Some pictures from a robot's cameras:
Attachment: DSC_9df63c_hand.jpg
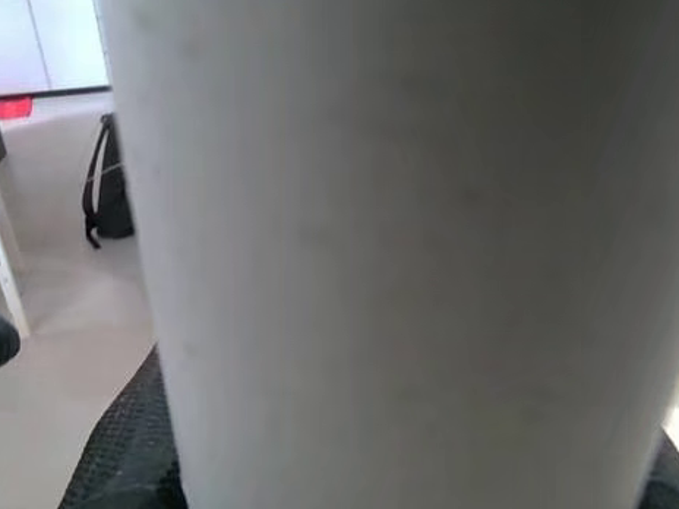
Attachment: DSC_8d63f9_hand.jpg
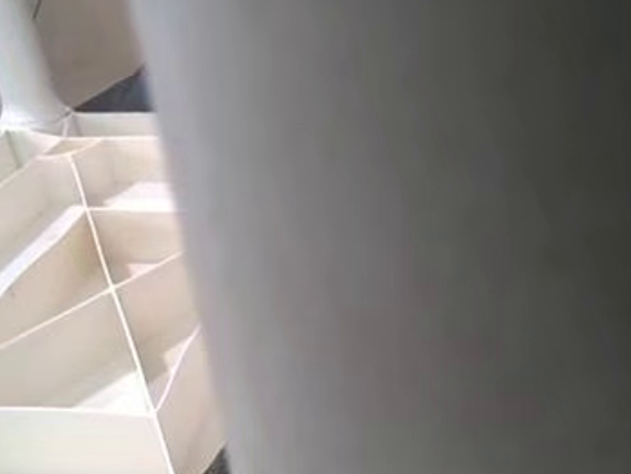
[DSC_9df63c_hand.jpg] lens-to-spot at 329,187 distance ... 2 inches
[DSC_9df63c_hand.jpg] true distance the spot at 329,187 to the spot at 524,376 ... 1 inch
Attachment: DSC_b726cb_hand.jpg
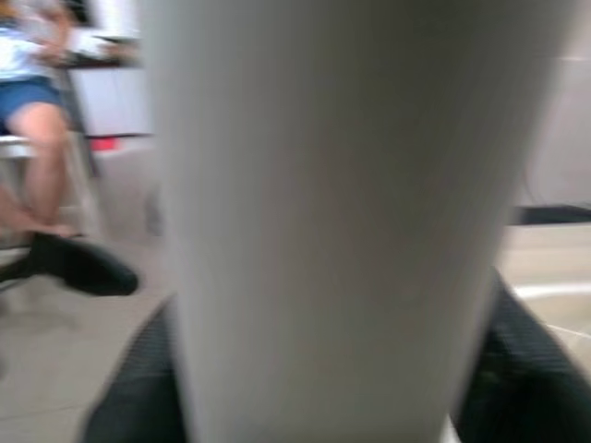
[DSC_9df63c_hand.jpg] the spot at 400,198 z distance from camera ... 2 inches
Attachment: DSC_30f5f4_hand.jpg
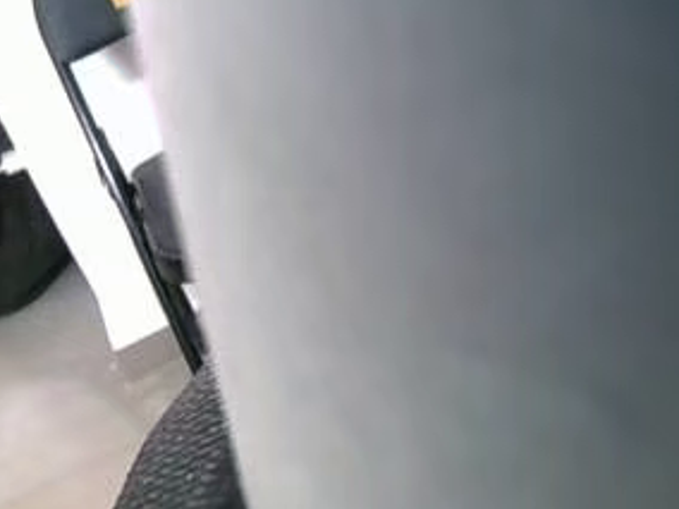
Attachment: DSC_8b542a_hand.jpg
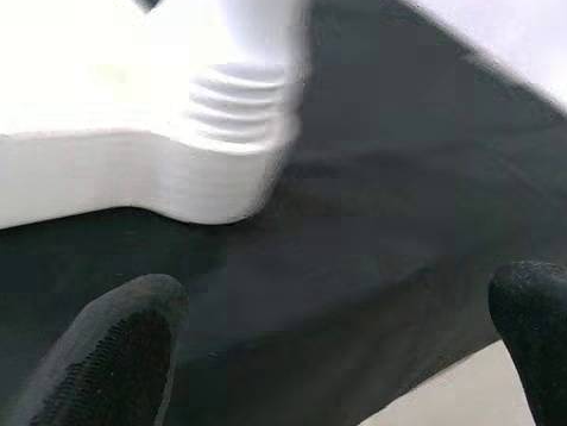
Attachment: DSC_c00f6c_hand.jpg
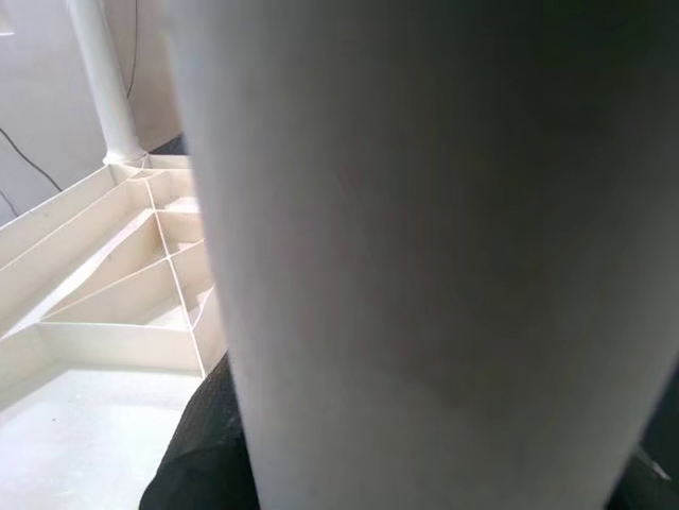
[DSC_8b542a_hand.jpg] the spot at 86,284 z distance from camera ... 7 inches
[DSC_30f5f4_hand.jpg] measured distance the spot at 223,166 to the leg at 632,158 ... 1 inch
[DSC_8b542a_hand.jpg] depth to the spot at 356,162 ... 12 inches
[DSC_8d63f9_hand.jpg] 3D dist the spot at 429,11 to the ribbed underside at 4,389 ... 13 inches
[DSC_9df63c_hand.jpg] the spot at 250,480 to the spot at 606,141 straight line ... 2 inches
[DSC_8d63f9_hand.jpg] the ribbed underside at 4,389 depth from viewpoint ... 13 inches
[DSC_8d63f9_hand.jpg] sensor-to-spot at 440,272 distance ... 2 inches
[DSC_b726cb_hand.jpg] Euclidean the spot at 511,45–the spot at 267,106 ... 1 inch
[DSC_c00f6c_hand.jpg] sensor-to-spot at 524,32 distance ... 2 inches
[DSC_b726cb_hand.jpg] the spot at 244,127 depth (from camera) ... 2 inches
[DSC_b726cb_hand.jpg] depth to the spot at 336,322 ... 2 inches
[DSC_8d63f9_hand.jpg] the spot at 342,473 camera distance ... 2 inches
